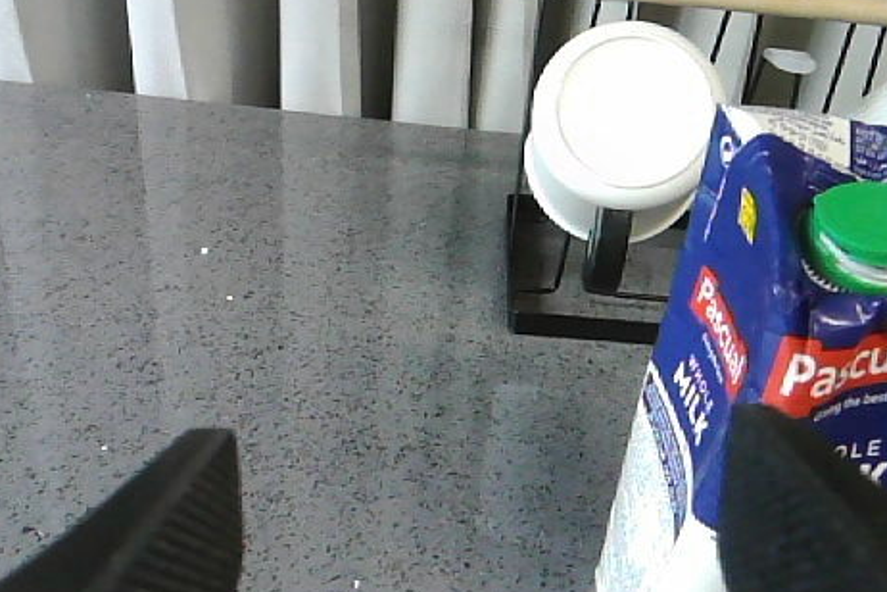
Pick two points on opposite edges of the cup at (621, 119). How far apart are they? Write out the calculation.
Physical size: about 10.5 cm
Edge pixels: (586, 237), (650, 23)
Size in the image = sqrt((650 - 586)^2 + (237 - 23)^2) = 223 px
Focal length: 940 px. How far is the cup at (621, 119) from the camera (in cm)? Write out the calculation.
Depth = focal length * physical size / size in the image = 940 * 10.5 / 223 = 44.3 cm
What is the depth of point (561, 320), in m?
0.493
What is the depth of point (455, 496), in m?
0.396
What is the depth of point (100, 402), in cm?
42.1
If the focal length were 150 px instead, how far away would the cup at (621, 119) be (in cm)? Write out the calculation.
Depth = focal length * physical size / size in the image = 150 * 10.5 / 223 = 7.1 cm
